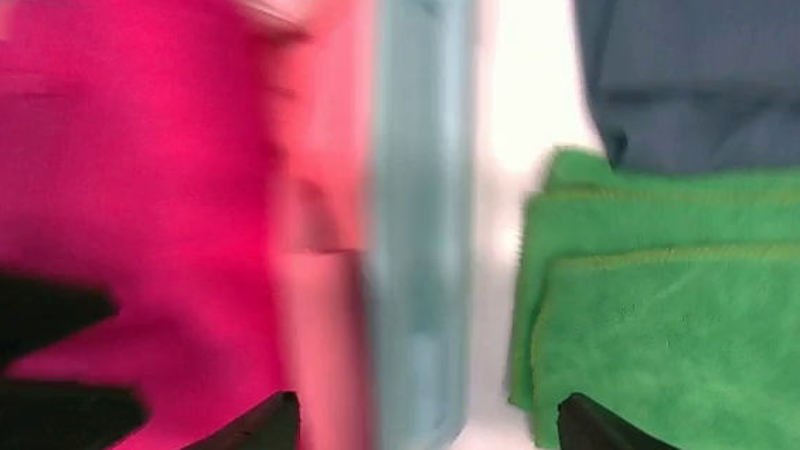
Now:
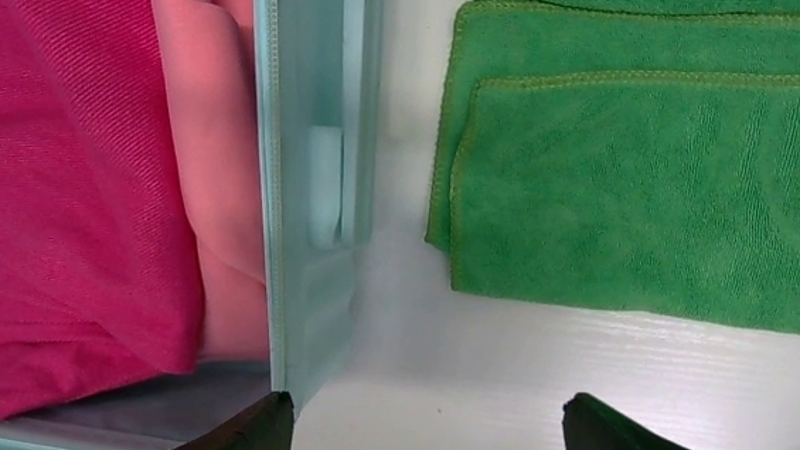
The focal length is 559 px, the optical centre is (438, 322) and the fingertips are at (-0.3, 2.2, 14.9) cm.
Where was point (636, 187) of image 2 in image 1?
[713, 352]
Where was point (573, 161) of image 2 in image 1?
[648, 329]
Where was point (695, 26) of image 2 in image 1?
[756, 204]
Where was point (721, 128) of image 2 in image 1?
[792, 295]
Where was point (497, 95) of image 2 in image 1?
[571, 272]
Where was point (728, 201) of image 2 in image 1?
out of view
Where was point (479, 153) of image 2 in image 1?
[556, 324]
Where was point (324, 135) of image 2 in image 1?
[425, 338]
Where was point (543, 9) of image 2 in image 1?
[608, 195]
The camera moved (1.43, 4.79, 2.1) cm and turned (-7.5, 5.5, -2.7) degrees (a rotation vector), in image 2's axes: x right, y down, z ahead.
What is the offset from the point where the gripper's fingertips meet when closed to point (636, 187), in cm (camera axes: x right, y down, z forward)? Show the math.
Same point in image 1: (713, 352)
Lens distortion: small
With the camera's turn undone = (713, 352) rotated by (7.5, -5.5, 2.7) degrees = (649, 290)
Disparity in y = 290 − 187 = 103 px
Pixels from centre = 290 − 322 = -32 px
Depth = (focal length × move down − pixels from centre × move ahead) ÷ disparity = (559 × 4.79 − (-32) × 2.1) ÷ 103 = (2677.61 − (-67.2)) ÷ 103 = 2744.81 ÷ 103 = 26.6 cm
Right of the camera = (x − centre x) × depth ÷ focal length = (636 − 438) × 26.6 ÷ 559 = 9.4 cm
Down from the camera = (y − centre y) × depth ÷ focal length = (187 − 322) × 26.6 ÷ 559 = -6.4 cm
Offset = (right, down, depth) − fingertips = (9.4, -6.4, 26.6) − (-0.3, 2.2, 14.9) = (9.7, -8.6, 11.7) cm
Between the fingers? no
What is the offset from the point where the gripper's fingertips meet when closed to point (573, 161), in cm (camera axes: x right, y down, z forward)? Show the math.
Same point in image 1: (648, 329)
Lens distortion: small
With the camera's turn undone = (648, 329) rotated by (7.5, -5.5, 2.7) degrees = (591, 265)
Disparity in y = 265 − 161 = 104 px
Pixels from centre = 265 − 322 = -57 px
Depth = (focal length × move down − pixels from centre × move ahead) ÷ disparity = (559 × 4.79 − (-57) × 2.1) ÷ 104 = (2677.61 − (-119.7)) ÷ 104 = 2797.31 ÷ 104 = 26.9 cm
Right of the camera = (x − centre x) × depth ÷ focal length = (573 − 438) × 26.9 ÷ 559 = 6.5 cm
Down from the camera = (y − centre y) × depth ÷ focal length = (161 − 322) × 26.9 ÷ 559 = -7.7 cm
Offset = (right, down, depth) − fingertips = (6.5, -7.7, 26.9) − (-0.3, 2.2, 14.9) = (6.8, -9.9, 12.0) cm
Between the fingers? no
